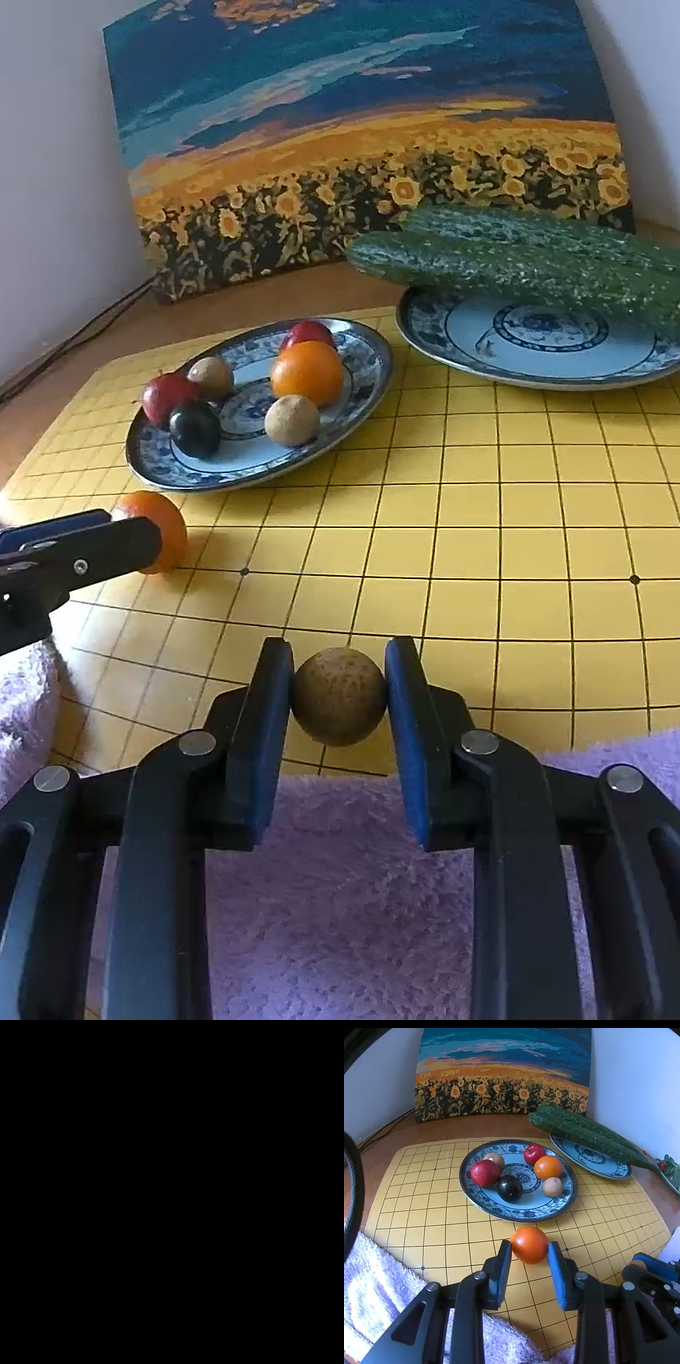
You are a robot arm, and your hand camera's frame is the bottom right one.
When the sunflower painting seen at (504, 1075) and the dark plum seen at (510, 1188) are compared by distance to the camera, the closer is the dark plum.
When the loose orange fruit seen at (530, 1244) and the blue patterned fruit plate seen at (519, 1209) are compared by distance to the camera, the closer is the loose orange fruit.
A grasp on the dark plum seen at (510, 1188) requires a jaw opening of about 1 in.
